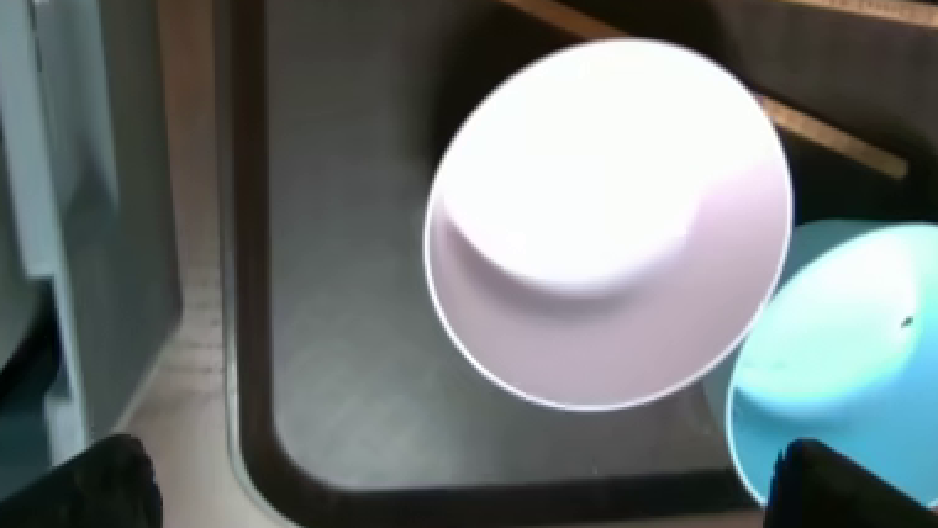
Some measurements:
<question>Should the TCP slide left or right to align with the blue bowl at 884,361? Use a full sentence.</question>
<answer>For alignment with the blue bowl at 884,361, the direction of travel is right.</answer>
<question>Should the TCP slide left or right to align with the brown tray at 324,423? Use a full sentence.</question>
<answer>For alignment with the brown tray at 324,423, the direction of travel is left.</answer>
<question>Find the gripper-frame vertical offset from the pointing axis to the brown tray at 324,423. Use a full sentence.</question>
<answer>The up/down offset of the brown tray at 324,423 from the tool axis, in the end effector's frame, is 13.3 cm down.</answer>
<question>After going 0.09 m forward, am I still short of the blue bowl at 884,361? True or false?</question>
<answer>True</answer>
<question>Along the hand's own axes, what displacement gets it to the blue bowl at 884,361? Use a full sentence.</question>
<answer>The TCP reaches the blue bowl at 884,361 after a tool-frame translation of 17.9 cm right, 13.3 cm down and 19.8 cm forward.</answer>
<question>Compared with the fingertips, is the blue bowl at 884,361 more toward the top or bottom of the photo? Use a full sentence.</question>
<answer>The blue bowl at 884,361 is closer to the top edge than the fingertips.</answer>
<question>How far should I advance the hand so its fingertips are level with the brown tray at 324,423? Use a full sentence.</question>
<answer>The along-axis distance from the fingertips to the brown tray at 324,423 works out to 16.0 cm.</answer>
